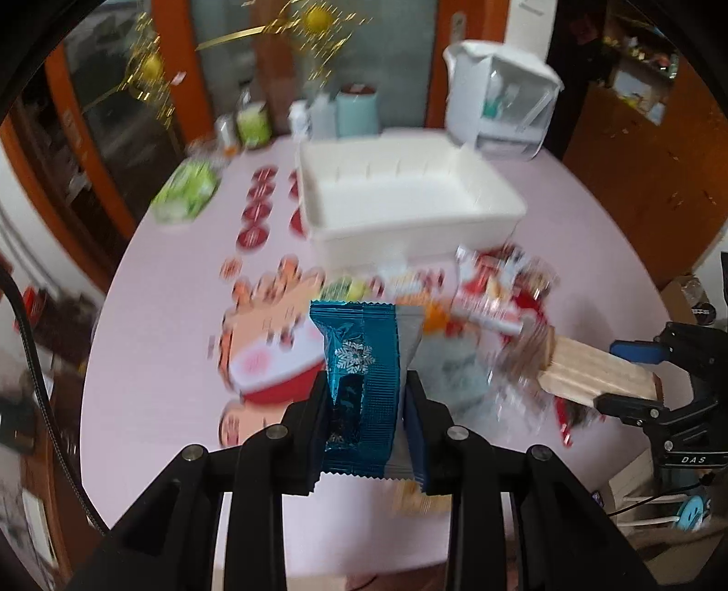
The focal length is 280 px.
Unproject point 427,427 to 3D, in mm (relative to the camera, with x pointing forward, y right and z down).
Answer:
(80, 20, 41)

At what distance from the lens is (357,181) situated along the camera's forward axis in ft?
1.67

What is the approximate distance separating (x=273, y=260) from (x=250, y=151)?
1.325 feet

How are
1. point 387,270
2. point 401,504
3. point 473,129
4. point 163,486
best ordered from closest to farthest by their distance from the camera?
point 163,486, point 401,504, point 387,270, point 473,129

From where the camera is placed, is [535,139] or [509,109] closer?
[509,109]

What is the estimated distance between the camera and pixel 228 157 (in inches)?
23.27

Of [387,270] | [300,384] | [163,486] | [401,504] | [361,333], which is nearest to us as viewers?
[163,486]

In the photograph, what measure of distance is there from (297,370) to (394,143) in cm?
42.1

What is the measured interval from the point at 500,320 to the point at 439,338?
0.09m

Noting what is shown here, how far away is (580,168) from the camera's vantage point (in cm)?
157.7

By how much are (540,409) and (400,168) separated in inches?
18.81

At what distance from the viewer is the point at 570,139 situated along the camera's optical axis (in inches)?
61.56

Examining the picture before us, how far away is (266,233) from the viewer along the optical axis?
1.421ft

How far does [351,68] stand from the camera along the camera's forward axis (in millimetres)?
550

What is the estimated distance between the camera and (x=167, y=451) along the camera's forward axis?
240mm

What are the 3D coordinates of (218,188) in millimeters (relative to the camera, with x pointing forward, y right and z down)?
(521, -311, -234)

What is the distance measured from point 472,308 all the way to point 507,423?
0.473 feet

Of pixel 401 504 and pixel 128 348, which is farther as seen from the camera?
pixel 128 348

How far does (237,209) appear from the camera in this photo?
47.3 cm

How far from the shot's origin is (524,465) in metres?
0.06

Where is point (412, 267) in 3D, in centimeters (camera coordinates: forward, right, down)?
(39.4, 6.8, -4.0)

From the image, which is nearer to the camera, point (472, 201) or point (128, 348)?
point (128, 348)

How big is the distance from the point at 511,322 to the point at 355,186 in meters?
0.36
